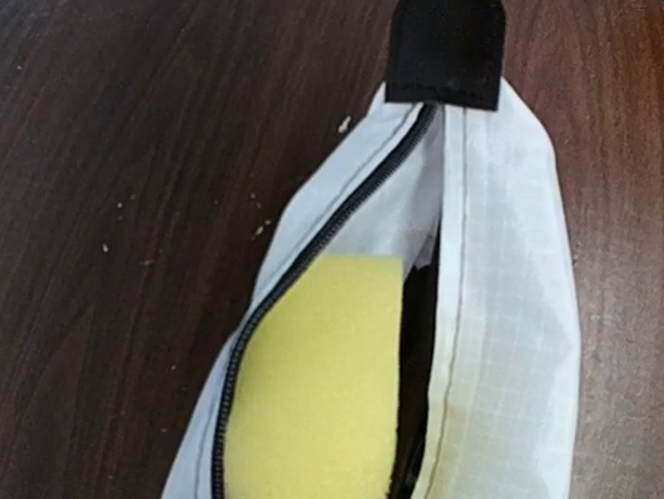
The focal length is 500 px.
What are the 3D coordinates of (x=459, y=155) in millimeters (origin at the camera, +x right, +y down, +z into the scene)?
(30, -22, 113)

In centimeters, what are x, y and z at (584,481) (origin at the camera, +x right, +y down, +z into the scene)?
(9.9, 8.9, 16.3)

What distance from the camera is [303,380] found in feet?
0.277

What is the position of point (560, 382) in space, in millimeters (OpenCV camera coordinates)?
(50, 29, 99)

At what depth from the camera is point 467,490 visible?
0.096 m

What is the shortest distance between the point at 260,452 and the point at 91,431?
0.154 meters

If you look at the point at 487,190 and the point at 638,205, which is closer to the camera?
the point at 487,190

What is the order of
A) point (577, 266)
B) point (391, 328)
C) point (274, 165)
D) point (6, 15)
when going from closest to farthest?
point (391, 328), point (577, 266), point (274, 165), point (6, 15)

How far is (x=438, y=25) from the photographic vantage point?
0.385 ft

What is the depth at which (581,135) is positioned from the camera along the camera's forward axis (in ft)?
0.686

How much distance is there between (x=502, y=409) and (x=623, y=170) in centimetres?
15.7

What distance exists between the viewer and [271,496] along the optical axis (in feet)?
0.236

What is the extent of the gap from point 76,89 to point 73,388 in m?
0.168

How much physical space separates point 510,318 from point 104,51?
268 mm

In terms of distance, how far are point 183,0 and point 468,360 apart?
0.263 metres

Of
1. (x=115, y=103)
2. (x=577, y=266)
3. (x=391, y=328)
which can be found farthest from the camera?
(x=115, y=103)

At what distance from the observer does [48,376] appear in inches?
7.87

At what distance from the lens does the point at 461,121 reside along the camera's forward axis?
11.5 cm

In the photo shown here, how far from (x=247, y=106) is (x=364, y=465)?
0.634ft

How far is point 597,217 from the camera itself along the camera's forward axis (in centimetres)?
19.6

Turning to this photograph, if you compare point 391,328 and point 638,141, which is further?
point 638,141

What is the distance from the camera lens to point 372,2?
247 mm

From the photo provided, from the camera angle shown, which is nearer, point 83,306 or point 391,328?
point 391,328
